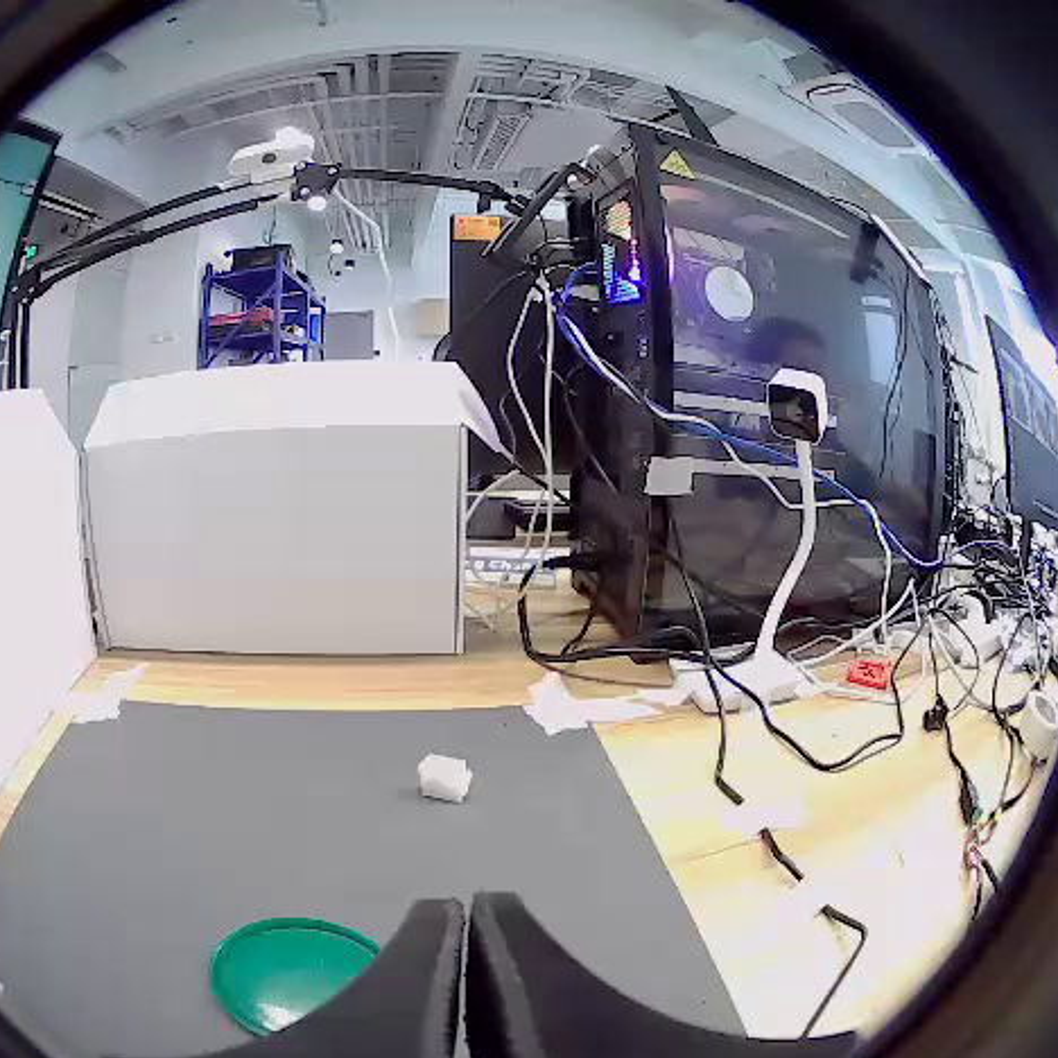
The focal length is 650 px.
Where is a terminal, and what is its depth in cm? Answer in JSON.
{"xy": [441, 778], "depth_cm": 34.8}
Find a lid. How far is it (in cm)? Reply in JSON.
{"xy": [285, 968], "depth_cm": 20.4}
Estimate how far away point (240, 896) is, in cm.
25.2
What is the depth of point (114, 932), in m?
0.20
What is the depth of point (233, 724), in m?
0.42
